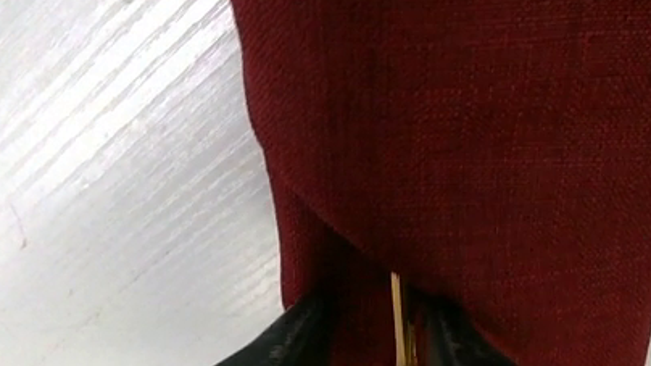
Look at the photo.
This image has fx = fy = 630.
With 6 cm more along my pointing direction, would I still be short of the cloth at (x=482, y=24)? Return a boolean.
false
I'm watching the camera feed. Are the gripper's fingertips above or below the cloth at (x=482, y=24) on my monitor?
below
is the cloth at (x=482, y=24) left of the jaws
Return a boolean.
false
